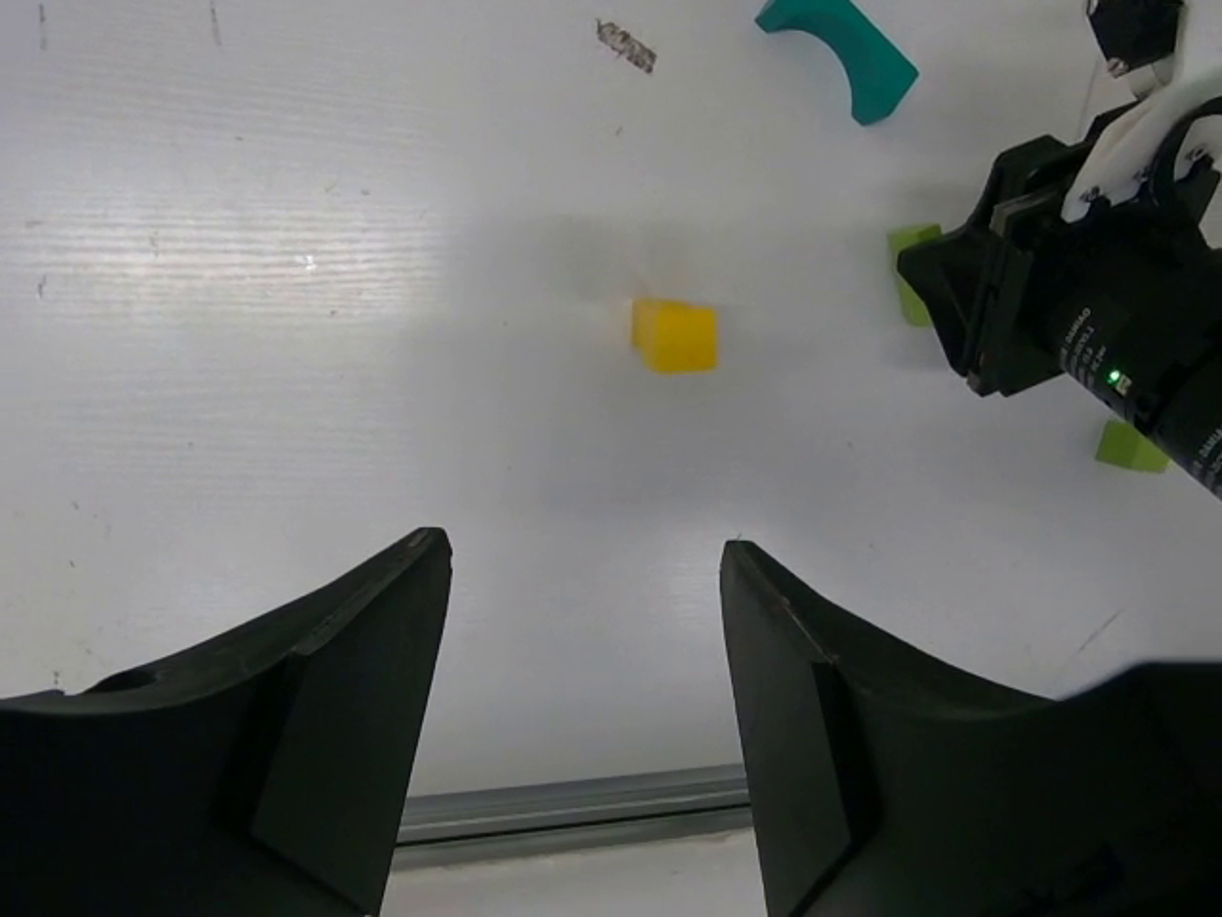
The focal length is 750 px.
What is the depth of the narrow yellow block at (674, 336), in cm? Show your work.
Actual size ≈ 2.9 cm
Opposite edges: (674, 300), (674, 371)
Size in pixels = 371 - 300 = 71 px
Distance from the camera = focal length × actual size / size in pixels = 750 × 2.9 / 71 = 30.6 cm
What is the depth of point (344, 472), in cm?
36.2
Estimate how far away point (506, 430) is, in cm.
37.3
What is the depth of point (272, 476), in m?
0.356
